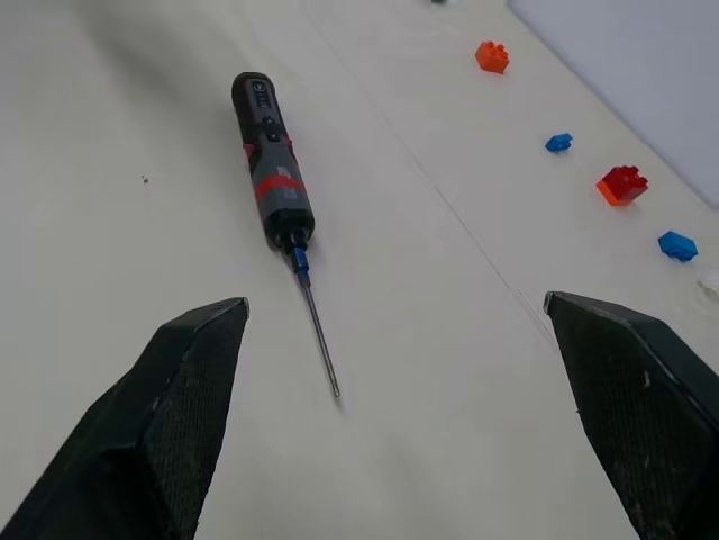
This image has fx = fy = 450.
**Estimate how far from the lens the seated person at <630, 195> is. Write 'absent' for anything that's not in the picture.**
absent

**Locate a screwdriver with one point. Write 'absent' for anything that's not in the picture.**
<271, 156>

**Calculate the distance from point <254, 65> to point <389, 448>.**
Measured in 3D, the distance from point <254, 65> to point <389, 448> is 34.2 centimeters.

